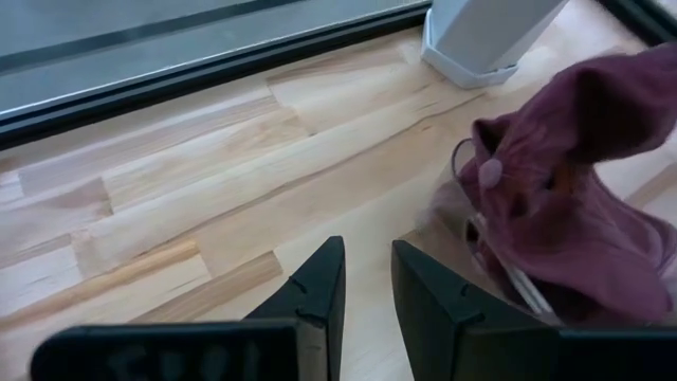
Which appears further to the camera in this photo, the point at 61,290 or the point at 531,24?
the point at 531,24

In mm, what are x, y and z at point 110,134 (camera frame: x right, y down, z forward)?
(-214, -54, 314)

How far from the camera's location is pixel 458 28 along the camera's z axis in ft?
1.196

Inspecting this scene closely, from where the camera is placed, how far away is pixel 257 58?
36.3 cm

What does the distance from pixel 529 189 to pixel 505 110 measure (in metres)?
0.214

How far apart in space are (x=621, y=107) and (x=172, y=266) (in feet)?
1.063

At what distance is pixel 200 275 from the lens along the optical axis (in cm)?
27.6

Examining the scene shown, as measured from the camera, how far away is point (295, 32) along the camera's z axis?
1.299 feet

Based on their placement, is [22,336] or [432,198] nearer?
[22,336]

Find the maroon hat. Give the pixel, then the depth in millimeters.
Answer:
[572,191], 235 millimeters

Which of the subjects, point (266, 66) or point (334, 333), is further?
point (266, 66)

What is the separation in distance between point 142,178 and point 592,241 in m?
0.356

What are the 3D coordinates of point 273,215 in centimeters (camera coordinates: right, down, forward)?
(-6.1, 1.9, 30.8)

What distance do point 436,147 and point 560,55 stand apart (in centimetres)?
27.1

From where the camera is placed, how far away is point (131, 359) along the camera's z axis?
1.44 inches

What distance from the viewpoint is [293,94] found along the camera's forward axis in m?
0.369

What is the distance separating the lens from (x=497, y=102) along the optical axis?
1.366ft

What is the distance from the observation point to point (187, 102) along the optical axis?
0.343m
